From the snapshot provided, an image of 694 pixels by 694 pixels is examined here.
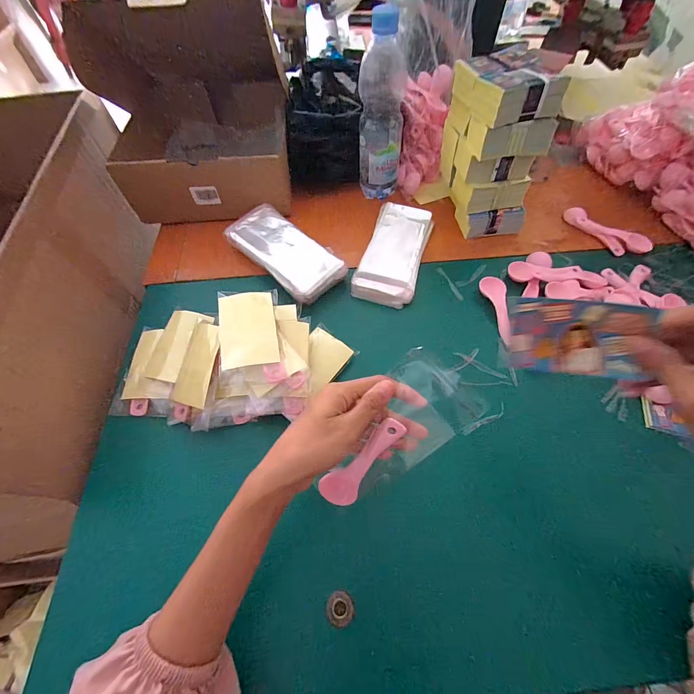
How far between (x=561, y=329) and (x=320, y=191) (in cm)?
46.9

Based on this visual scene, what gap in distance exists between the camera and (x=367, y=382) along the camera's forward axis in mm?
262

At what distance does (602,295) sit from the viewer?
44.9 centimetres

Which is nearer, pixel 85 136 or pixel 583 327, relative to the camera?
pixel 583 327

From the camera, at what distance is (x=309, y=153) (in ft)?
1.777

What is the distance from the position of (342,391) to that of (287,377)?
108 mm

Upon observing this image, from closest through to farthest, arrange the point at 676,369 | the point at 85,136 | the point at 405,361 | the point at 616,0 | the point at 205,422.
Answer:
1. the point at 676,369
2. the point at 205,422
3. the point at 405,361
4. the point at 85,136
5. the point at 616,0

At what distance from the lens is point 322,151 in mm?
544

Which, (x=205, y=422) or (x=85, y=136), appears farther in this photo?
(x=85, y=136)

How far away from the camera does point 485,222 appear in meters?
0.511

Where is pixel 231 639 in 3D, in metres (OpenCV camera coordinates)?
(-0.114, 0.290, 0.320)

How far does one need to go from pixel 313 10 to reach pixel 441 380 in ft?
2.985

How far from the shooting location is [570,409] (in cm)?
33.1

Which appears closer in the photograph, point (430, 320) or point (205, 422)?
point (205, 422)

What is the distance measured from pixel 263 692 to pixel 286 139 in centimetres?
71.2

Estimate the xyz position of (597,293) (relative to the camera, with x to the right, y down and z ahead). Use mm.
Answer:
(352, -75, 455)

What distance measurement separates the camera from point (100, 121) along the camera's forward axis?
51.4 cm

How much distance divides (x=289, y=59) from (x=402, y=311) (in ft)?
1.872

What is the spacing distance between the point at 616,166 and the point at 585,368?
1.859 ft

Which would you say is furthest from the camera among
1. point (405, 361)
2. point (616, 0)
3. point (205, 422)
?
point (616, 0)

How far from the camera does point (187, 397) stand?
365 millimetres

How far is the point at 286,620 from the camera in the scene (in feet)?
1.159

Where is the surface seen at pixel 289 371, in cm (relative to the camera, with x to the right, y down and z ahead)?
(-6.1, 2.6, 34.7)
